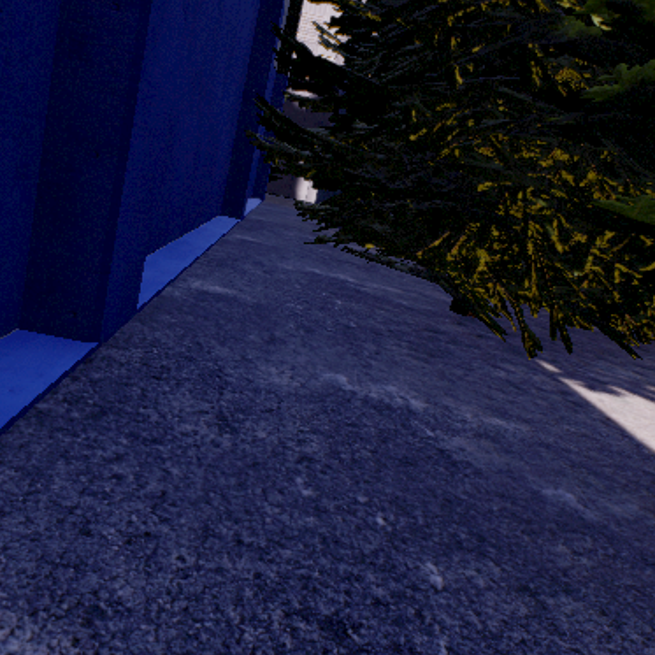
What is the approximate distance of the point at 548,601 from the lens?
7.60 feet

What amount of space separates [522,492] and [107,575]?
2.16 m

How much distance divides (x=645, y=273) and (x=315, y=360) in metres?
4.49

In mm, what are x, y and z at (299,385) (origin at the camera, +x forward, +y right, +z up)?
(3882, -201, -380)

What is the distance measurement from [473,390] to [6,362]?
337 cm

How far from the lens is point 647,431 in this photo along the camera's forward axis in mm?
4687

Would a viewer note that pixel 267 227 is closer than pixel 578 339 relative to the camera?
No

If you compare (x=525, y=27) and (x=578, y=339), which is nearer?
(x=525, y=27)

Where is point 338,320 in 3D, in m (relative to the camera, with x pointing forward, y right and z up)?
(5.91, 0.10, 0.10)

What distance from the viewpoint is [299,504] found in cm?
253

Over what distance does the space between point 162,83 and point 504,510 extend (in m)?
3.40

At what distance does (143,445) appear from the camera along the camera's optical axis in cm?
268

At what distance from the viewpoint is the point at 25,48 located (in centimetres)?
279

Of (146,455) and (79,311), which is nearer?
(146,455)

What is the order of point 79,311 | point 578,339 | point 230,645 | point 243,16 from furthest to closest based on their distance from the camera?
point 243,16 → point 578,339 → point 79,311 → point 230,645

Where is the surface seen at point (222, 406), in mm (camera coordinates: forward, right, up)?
(3282, -617, -444)

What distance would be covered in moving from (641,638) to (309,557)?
1.26 metres

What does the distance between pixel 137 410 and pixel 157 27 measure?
2339 mm

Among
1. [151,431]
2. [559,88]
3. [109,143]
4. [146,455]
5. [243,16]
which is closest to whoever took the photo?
[146,455]

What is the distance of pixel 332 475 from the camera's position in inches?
112

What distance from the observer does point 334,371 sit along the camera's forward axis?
4328 millimetres

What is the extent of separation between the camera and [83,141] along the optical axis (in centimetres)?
326

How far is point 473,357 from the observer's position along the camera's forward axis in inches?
225
